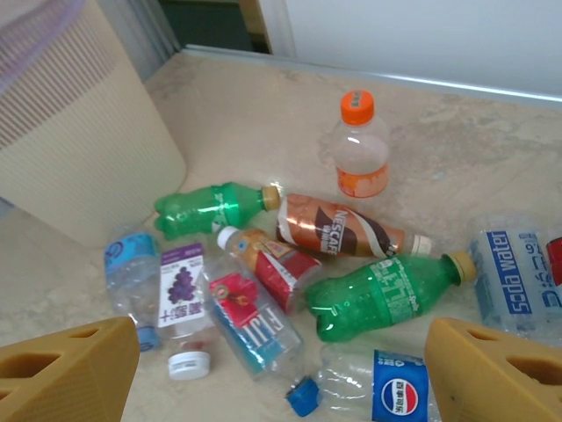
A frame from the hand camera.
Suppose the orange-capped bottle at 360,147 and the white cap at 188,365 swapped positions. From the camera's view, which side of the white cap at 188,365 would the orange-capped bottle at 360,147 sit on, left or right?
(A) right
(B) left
B
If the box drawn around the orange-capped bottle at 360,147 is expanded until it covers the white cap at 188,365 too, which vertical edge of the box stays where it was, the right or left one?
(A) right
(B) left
A
